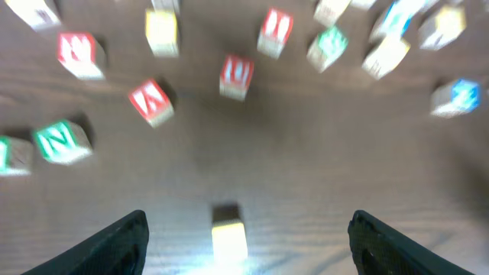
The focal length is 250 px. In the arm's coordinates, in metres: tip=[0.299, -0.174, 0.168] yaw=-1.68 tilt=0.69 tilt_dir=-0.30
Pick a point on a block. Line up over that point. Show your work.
Block: pixel (276, 30)
Where the gripper would land: (218, 205)
Offset right in the picture ≈ 0.055 m
Offset up in the picture ≈ 0.188 m
Picture right, in the arm's axes = (cos(yaw), sin(yaw)) = (cos(-1.68), sin(-1.68)) = (-0.109, -0.994)
Picture up, in the arm's axes = (-sin(yaw), cos(yaw)) = (0.994, -0.109)
Move = offset right × picture right + offset up × picture up = 0.055 × (-0.109, -0.994) + 0.188 × (0.994, -0.109) = (0.181, -0.075) m
Target = tip + move = (0.299, -0.174) + (0.181, -0.075) = (0.480, -0.249) m
Length of the move = √(0.181² + (-0.075)²) = 0.196 m
Lined up before moving (within 0.02 m)? 0.196 ≥ 0.02, so no
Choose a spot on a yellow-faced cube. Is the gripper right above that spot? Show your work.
Yellow-faced cube: pixel (162, 26)
Where the gripper would land: (218, 205)
Offset right in the picture ≈ -0.066 m
Offset up in the picture ≈ 0.180 m
Picture right, in the arm's axes = (cos(yaw), sin(yaw)) = (cos(-1.68), sin(-1.68)) = (-0.109, -0.994)
Picture up, in the arm's axes = (-sin(yaw), cos(yaw)) = (0.994, -0.109)
Move = offset right × picture right + offset up × picture up = -0.066 × (-0.109, -0.994) + 0.180 × (0.994, -0.109) = (0.186, 0.046) m
Target = tip + move = (0.299, -0.174) + (0.186, 0.046) = (0.485, -0.128) m
Length of the move = √(0.186² + 0.046²) = 0.192 m
Lined up (within 0.02 m)? 0.192 ≥ 0.02, so no
